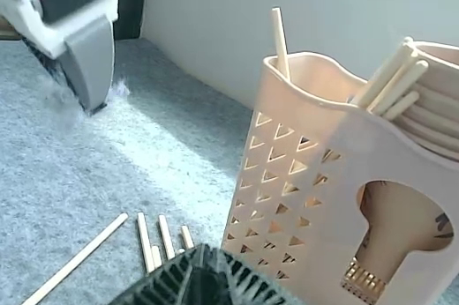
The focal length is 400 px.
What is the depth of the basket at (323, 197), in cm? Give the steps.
Actual size ~ 13.6 cm
Edges: (246, 139), (451, 280)
Size in the image = sqrt((451 - 246)**2 + (280 - 139)**2) = 249 px
Depth = focal length * actual size / size in the image = 400 * 13.6 / 249 = 21.8 cm
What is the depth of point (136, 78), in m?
0.599
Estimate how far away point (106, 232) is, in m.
0.307
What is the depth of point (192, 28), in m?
0.663
